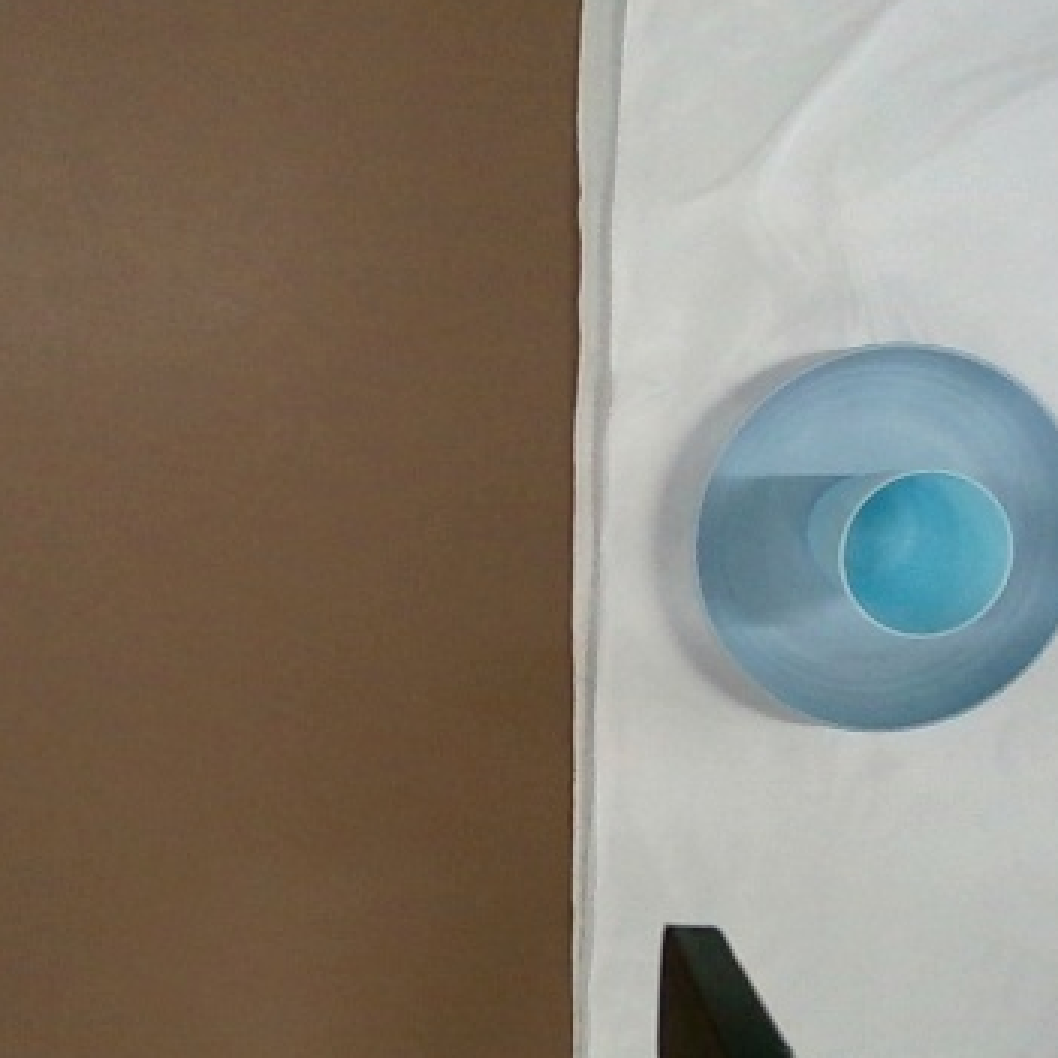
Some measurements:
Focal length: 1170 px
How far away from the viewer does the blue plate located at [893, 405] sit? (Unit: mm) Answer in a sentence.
Along the camera's viewing axis, the blue plate located at [893, 405] is 593 mm out.

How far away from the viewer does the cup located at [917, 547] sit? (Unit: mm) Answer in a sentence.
Along the camera's viewing axis, the cup located at [917, 547] is 574 mm out.

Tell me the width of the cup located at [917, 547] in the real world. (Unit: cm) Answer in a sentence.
The physical width of the cup located at [917, 547] comes out to 9.3 cm.

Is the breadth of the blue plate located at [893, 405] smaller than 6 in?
No.

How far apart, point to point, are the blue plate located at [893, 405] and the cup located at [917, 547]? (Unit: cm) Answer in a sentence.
The distance from the blue plate located at [893, 405] to the cup located at [917, 547] is 7.5 cm.

